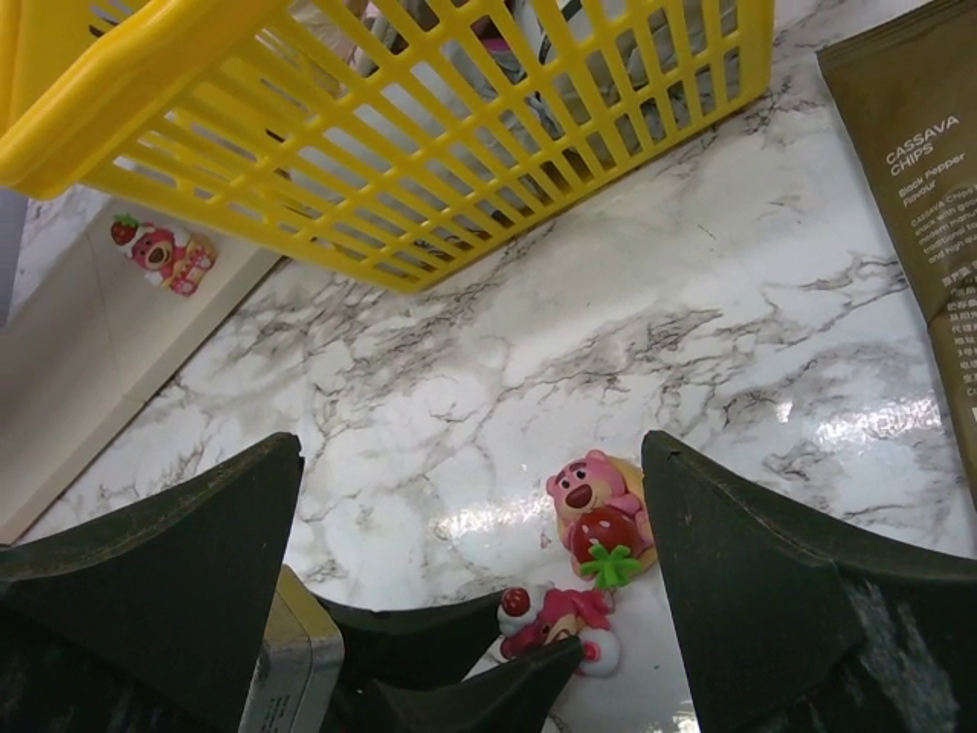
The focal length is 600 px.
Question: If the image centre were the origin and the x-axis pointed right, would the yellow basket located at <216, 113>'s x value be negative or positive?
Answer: negative

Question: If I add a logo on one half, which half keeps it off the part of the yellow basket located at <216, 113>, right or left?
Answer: right

